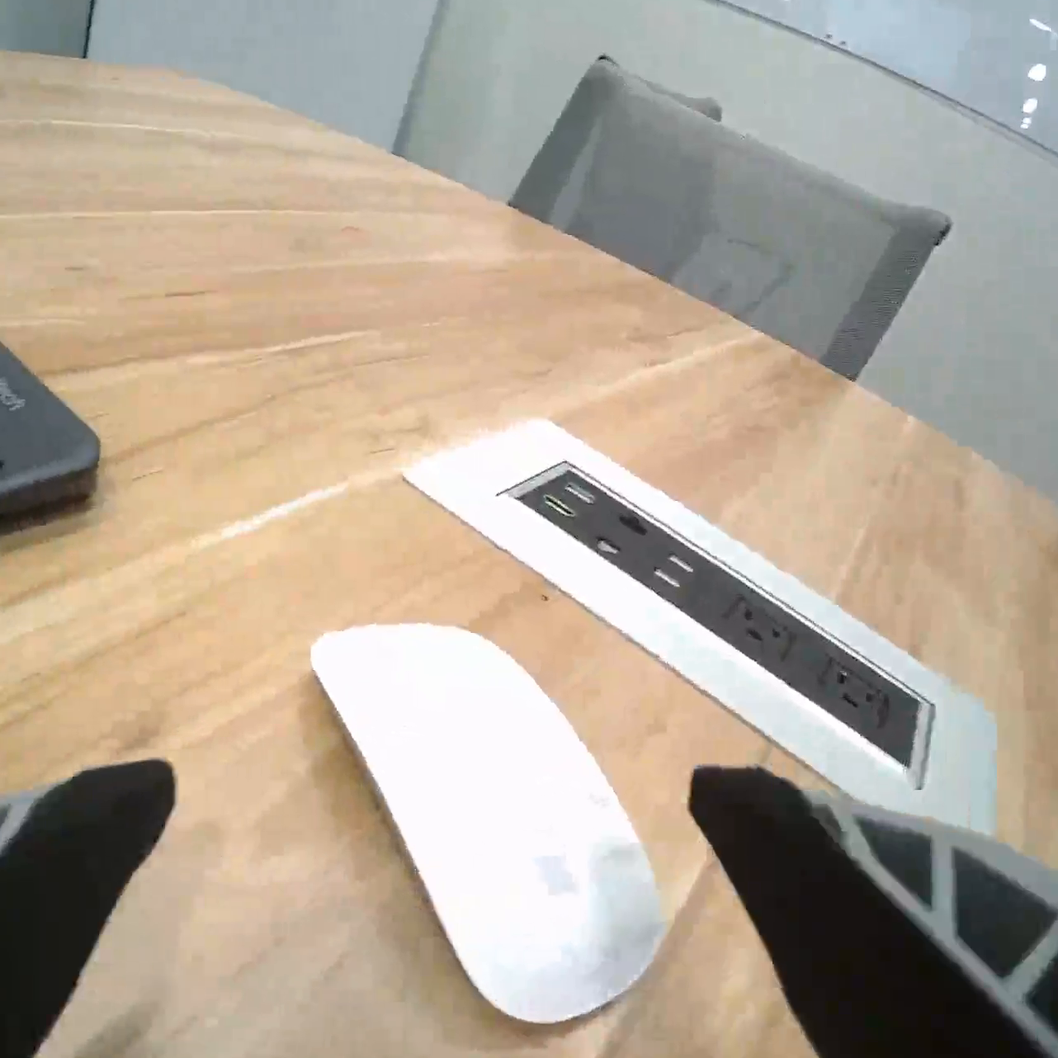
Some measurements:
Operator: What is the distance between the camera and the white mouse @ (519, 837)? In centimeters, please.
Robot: 17.2 centimeters
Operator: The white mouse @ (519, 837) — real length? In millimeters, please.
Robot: 108 millimeters
